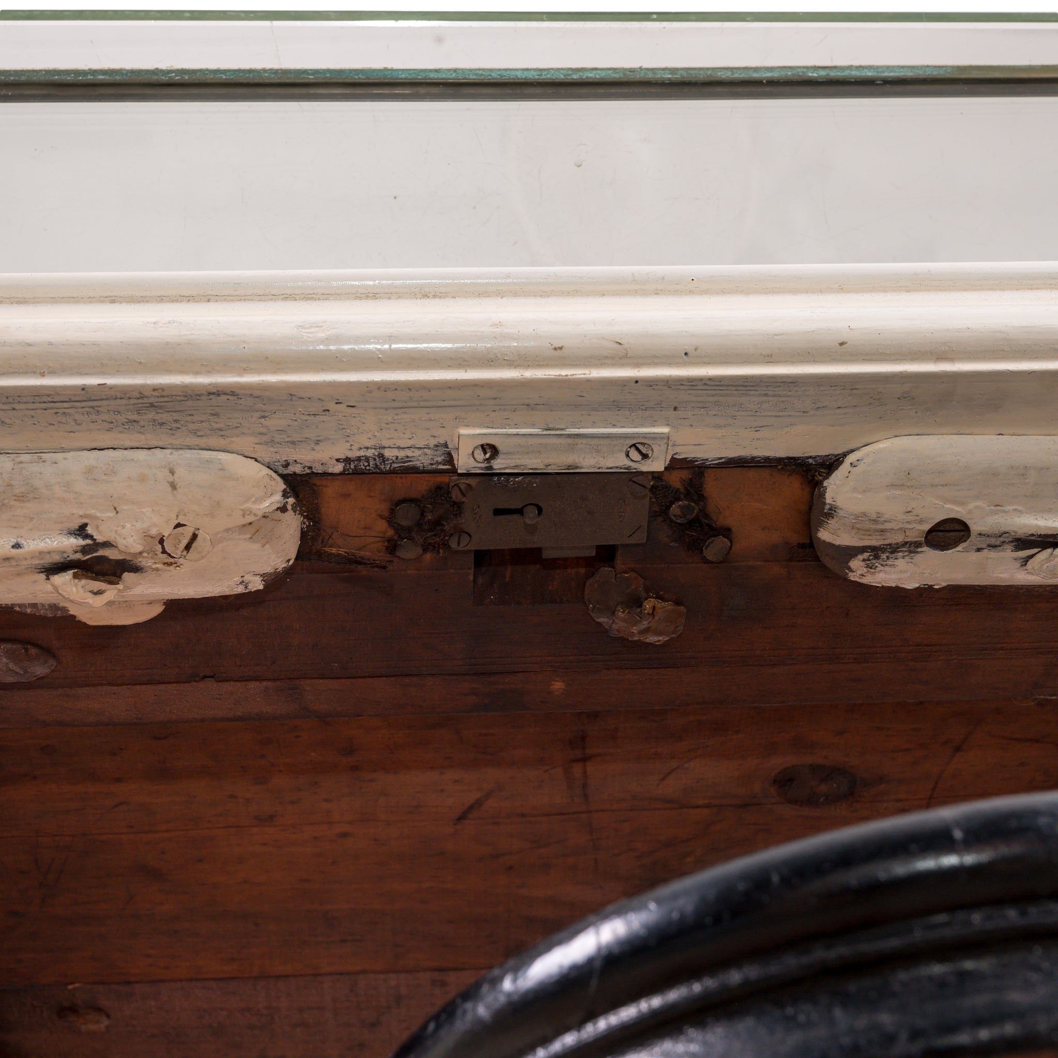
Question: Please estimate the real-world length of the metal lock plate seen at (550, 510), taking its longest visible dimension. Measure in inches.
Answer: 2.4 inches

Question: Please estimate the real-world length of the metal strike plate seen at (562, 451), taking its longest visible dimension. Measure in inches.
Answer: 2.6 inches

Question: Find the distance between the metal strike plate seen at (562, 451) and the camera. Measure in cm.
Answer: 36.6 centimetres

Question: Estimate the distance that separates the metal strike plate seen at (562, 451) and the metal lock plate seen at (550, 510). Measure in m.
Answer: 0.022 metres

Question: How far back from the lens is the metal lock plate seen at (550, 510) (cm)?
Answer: 37.8 centimetres

